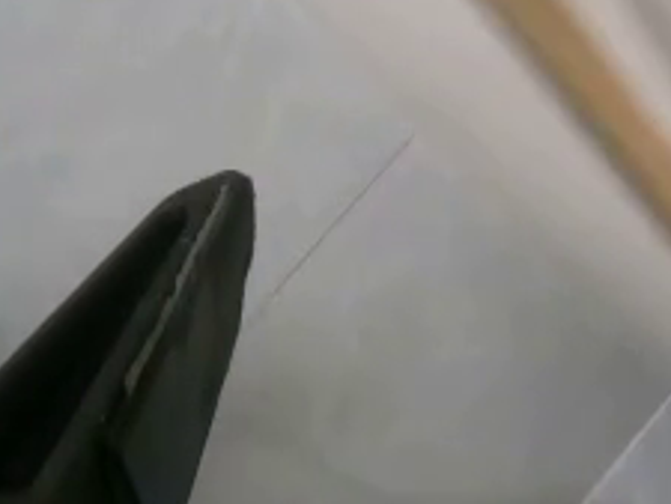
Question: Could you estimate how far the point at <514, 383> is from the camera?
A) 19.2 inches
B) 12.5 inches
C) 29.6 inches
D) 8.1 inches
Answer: C

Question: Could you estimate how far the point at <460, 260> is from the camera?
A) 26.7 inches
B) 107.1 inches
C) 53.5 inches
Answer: A

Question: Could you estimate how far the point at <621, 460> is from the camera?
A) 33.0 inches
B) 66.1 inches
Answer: A

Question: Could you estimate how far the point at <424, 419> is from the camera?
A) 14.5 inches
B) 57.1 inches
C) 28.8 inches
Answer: C

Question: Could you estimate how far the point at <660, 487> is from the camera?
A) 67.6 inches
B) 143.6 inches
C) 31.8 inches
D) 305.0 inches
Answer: C

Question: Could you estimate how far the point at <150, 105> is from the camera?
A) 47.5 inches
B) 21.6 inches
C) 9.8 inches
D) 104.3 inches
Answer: B

